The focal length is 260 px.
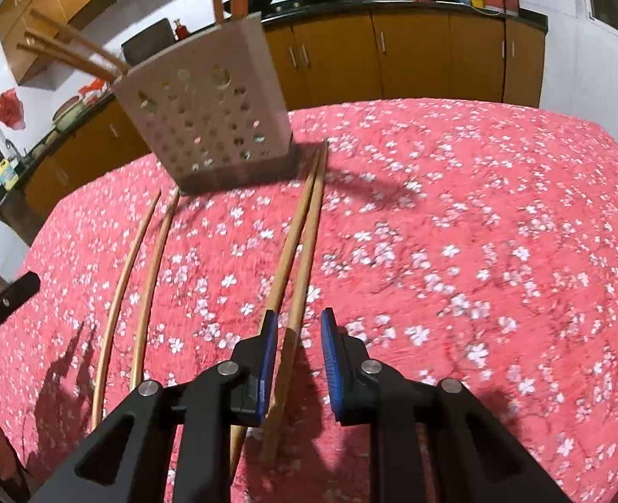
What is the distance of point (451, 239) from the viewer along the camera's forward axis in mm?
152

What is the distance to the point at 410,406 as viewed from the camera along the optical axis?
0.061 meters

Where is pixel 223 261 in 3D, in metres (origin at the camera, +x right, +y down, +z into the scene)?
(-0.060, 0.007, 0.180)

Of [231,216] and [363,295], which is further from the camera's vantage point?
[231,216]

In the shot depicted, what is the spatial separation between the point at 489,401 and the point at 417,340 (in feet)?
0.174

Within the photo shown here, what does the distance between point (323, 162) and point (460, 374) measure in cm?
19.4

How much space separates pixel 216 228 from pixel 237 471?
17.3 centimetres

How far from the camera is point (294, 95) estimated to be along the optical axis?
1.141 metres

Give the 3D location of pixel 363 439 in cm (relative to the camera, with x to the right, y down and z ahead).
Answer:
(2.6, 8.6, 9.7)

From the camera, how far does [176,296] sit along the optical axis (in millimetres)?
170

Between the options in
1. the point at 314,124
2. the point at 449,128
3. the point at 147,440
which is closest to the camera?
the point at 147,440

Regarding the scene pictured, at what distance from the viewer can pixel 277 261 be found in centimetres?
17.0

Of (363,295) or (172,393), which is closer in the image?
(172,393)

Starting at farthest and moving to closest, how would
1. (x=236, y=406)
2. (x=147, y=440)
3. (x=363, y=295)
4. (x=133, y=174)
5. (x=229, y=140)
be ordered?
(x=133, y=174)
(x=229, y=140)
(x=363, y=295)
(x=236, y=406)
(x=147, y=440)

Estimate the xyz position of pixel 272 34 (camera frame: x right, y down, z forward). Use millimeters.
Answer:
(-152, -966, 879)

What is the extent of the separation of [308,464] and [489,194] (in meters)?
0.213

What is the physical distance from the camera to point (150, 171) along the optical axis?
0.312m

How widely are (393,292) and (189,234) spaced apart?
6.53 inches

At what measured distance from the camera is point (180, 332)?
150mm

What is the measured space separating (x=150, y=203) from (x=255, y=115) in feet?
0.542

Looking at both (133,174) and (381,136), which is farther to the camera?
(133,174)

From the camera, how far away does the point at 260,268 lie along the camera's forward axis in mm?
169

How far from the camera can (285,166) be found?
21.8 cm
